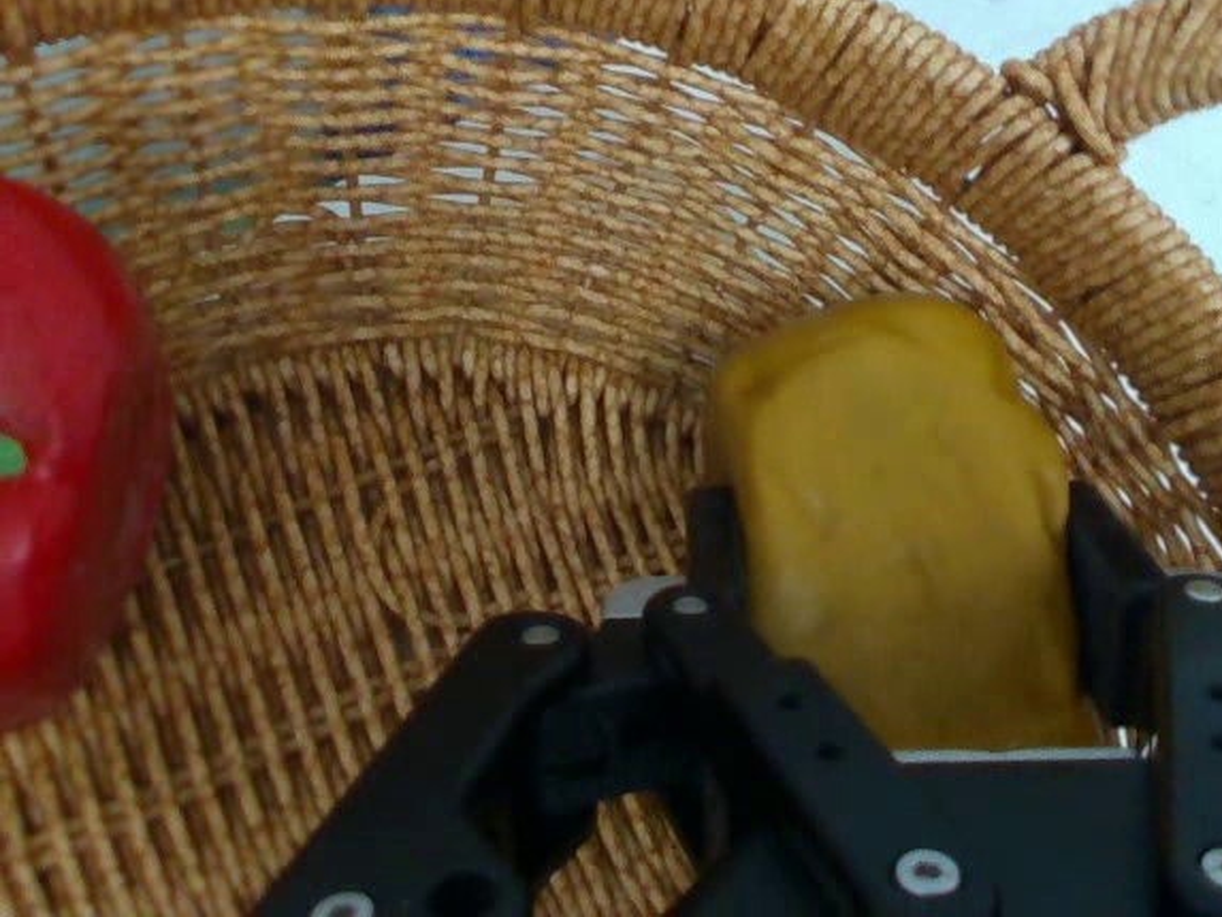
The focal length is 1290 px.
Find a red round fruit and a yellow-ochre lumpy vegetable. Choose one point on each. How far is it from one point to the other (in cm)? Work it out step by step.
Red round fruit: at (65, 493), depth ≈ 15.7 cm
Yellow-ochre lumpy vegetable: at (907, 512), depth ≈ 17.5 cm
Gap across the image ≈ 10.5 cm
Depth gap = 17.5 - 15.7 = 1.8 cm
Distance = √(gap across the image² + depth gap²) = √(10.5² + 1.8²) = 10.7 cm
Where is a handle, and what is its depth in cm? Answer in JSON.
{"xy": [1195, 54], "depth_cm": 17.5}
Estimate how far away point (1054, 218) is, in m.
0.195
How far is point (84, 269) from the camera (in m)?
0.166
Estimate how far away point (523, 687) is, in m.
0.131
